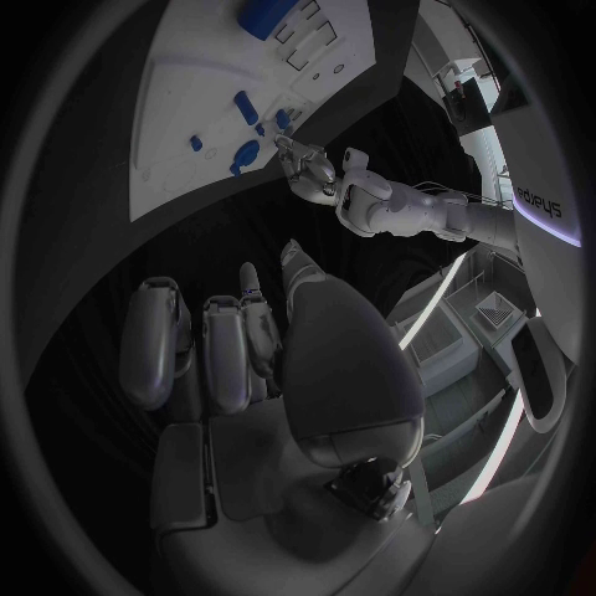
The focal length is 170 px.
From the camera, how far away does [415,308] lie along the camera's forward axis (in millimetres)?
2272

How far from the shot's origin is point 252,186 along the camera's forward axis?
552 millimetres

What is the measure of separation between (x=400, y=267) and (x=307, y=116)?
3.722ft

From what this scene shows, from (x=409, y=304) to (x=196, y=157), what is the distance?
2.985m

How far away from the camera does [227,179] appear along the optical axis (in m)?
0.361

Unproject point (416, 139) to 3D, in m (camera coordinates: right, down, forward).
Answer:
(0.916, -0.948, 0.830)

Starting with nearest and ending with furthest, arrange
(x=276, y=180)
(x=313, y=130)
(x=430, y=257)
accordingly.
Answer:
(x=313, y=130)
(x=276, y=180)
(x=430, y=257)

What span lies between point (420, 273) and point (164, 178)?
1.608 metres

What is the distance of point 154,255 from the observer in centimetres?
31.4

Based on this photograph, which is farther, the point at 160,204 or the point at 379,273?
the point at 379,273

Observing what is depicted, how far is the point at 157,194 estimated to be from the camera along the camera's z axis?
0.638 ft

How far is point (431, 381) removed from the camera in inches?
60.81

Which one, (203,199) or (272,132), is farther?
(203,199)

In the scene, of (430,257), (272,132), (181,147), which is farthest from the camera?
(430,257)

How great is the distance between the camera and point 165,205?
0.245m

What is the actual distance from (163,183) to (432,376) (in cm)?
247.0

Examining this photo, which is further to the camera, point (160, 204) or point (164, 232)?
point (164, 232)

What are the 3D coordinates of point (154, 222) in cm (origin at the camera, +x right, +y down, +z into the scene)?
(-28.3, -12.2, 25.6)

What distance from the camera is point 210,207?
423mm

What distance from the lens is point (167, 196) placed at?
0.728 ft

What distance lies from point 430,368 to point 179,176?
247.5cm

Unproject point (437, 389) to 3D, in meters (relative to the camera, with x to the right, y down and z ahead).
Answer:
(1.905, 0.973, 1.600)

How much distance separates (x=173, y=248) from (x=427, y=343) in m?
2.588
